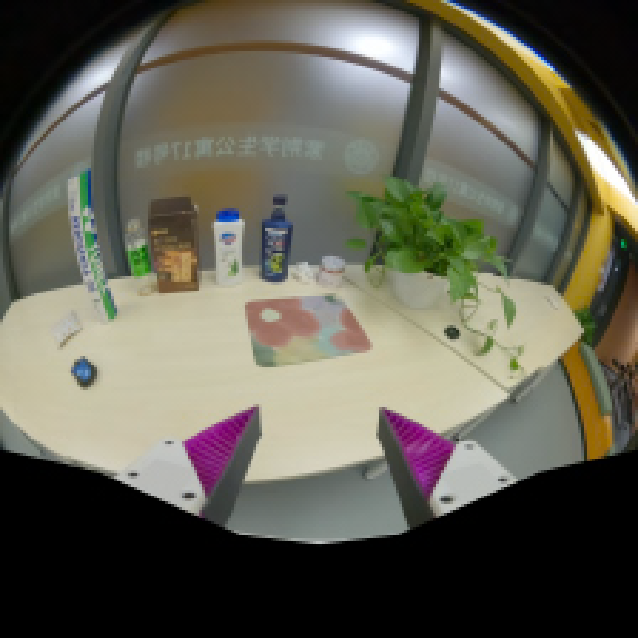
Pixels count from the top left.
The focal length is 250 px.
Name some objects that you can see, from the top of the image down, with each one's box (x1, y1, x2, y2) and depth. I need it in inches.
- potted green plant: [347, 177, 524, 373]; 21.8 in
- dark blue pump bottle: [262, 194, 293, 282]; 23.1 in
- brown box: [148, 197, 199, 293]; 18.5 in
- clear green bottle: [125, 219, 157, 296]; 18.9 in
- small white jar: [319, 256, 345, 288]; 26.4 in
- crumpled white tissue: [291, 262, 316, 282]; 27.7 in
- colorful mouse pad: [245, 296, 370, 367]; 21.9 in

